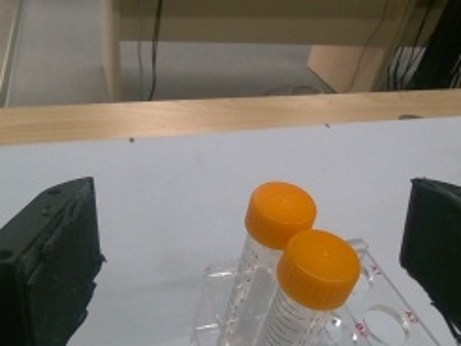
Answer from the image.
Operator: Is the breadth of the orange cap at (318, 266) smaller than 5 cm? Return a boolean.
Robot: True
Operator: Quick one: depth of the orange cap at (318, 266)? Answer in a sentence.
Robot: The camera is 10.7 cm from the orange cap at (318, 266).
